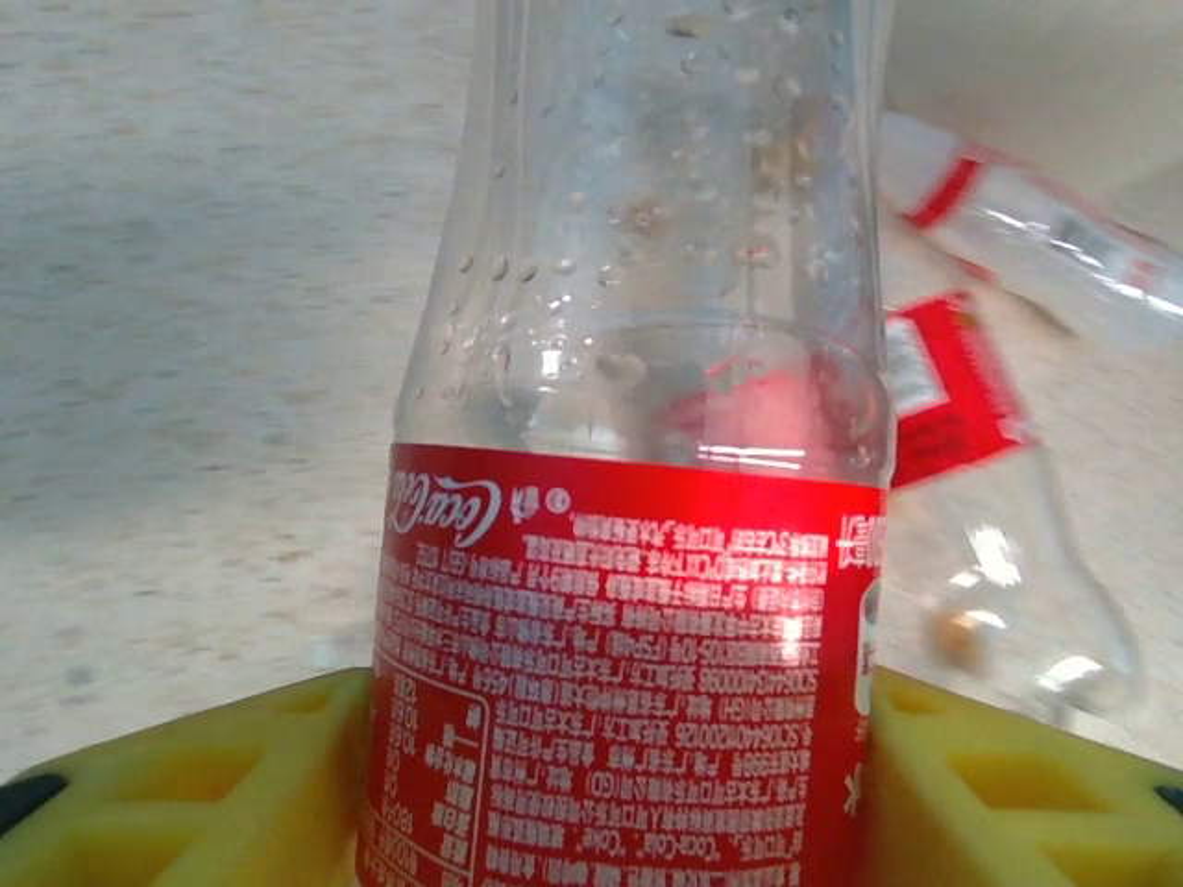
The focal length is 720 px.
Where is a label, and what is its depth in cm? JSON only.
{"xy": [621, 651], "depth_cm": 6.0}
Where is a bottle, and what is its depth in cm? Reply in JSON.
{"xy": [1000, 217], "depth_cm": 34.0}
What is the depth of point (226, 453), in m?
0.227
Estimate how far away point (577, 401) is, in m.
0.064
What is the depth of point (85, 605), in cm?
20.3
